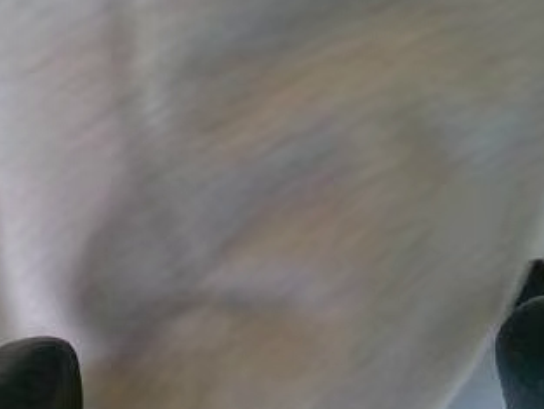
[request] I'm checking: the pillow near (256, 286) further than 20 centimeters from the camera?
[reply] Nope.
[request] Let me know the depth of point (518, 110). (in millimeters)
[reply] 97 millimeters.
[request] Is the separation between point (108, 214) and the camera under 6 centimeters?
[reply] Nope.
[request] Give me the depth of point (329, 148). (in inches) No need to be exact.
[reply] 4 inches.
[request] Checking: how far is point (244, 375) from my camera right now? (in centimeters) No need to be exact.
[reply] 10 centimeters.
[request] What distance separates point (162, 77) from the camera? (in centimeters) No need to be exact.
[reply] 9 centimeters.
